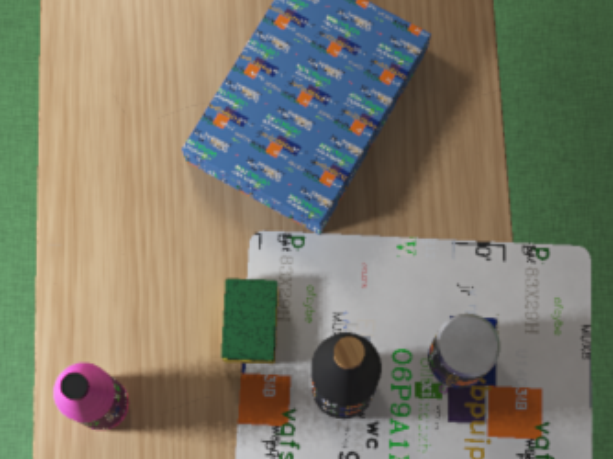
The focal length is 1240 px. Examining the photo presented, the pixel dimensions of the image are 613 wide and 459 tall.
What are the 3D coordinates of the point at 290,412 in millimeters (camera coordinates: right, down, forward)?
(-19, 222, 1503)

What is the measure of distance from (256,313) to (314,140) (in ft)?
0.739

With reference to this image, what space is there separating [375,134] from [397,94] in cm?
5.8

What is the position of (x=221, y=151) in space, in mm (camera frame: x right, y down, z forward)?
(-106, -97, 1527)

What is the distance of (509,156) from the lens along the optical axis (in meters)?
2.565

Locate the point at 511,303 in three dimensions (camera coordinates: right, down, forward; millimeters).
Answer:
(254, 92, 1533)

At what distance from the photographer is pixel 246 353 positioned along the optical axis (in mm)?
1487

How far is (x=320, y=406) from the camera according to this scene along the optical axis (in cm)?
147.7

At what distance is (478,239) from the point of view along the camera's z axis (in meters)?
1.553

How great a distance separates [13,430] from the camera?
243.8 cm

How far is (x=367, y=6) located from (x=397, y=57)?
79mm

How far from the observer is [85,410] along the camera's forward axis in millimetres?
1362

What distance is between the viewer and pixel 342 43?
5.117 ft

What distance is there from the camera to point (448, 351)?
1409mm

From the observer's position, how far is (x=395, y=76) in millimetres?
1548

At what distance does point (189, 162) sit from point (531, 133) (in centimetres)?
118.4
